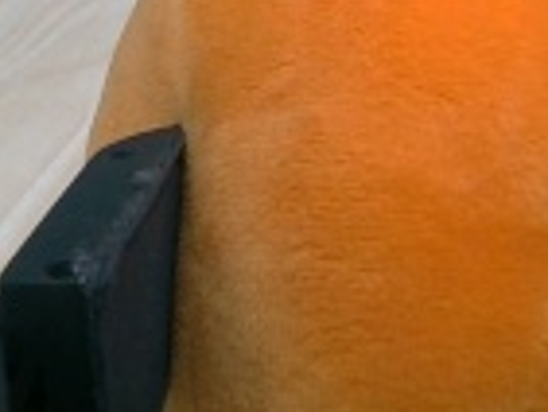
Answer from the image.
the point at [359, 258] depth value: 3.1 in
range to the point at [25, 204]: 8.3 in
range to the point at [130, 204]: 3.1 in
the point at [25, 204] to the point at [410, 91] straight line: 6.0 in
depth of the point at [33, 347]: 2.8 in
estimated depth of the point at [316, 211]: 3.1 in
